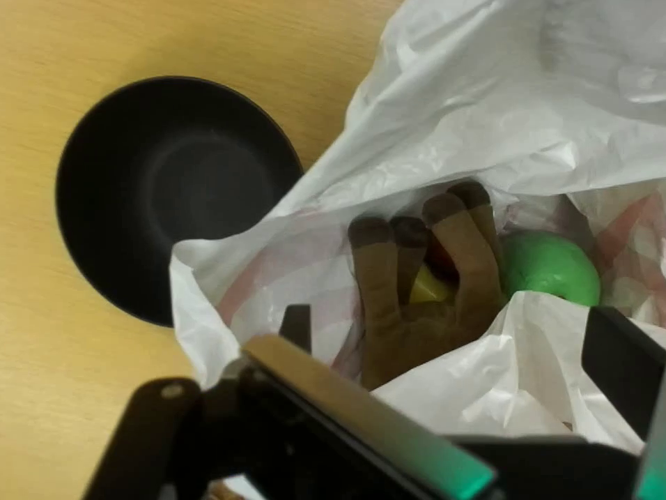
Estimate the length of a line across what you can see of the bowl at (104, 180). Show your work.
True size ≈ 16.6 cm
Edge pixels: (81, 273), (239, 92)
Size in pixels = √((239 - 81)² + (273 - 92)²) = 240 px
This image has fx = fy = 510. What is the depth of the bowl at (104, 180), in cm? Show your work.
Distance from the camera = focal length × true size / size in pixels = 510 × 16.6 / 240 = 35.3 cm
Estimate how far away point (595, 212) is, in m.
0.365
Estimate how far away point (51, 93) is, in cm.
39.6
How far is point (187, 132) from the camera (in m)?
0.392
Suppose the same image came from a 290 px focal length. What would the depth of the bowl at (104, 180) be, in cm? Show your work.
Distance from the camera = focal length × true size / size in pixels = 290 × 16.6 / 240 = 20.1 cm
